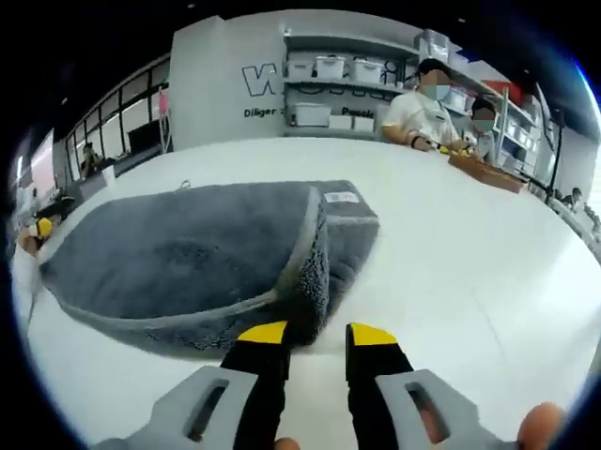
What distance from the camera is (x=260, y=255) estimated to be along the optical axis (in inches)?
7.50

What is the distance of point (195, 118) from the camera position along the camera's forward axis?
2.08 metres

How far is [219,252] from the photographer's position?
0.633ft

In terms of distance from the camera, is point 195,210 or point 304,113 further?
point 304,113

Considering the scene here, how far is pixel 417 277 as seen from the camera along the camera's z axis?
17.1 cm

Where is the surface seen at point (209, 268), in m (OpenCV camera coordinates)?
(-0.098, 0.034, 0.174)

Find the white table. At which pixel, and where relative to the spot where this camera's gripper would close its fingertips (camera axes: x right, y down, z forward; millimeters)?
(451, 244), offset (175, -42, 88)

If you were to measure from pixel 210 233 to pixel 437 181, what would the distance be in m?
0.53

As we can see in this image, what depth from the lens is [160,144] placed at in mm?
2004

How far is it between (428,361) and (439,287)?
0.08 meters

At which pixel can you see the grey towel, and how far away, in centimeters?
(188, 254), 18.8 centimeters

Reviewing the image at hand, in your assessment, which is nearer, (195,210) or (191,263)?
(191,263)

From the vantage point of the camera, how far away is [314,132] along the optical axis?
6.315 ft

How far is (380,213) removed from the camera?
277mm

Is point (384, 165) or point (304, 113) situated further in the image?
point (304, 113)

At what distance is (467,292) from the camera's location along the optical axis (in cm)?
14.8

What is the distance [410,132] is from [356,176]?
30.56 inches

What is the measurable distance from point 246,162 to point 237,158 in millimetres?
74

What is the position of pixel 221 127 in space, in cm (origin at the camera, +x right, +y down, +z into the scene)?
(-122.6, -146.2, 224.5)
